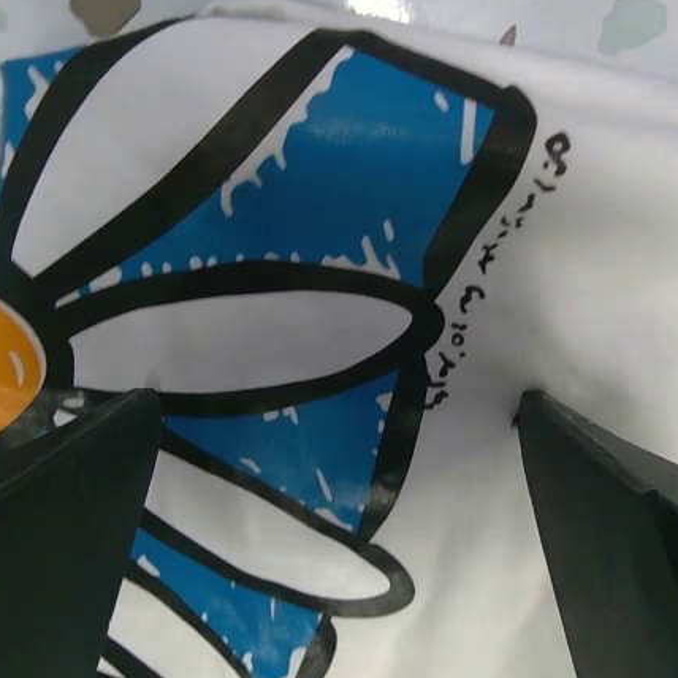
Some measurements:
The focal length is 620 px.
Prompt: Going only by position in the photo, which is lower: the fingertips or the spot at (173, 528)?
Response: the spot at (173, 528)

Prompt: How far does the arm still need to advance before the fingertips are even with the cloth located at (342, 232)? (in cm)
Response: 2.2 cm

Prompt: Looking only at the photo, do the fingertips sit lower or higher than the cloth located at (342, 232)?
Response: lower

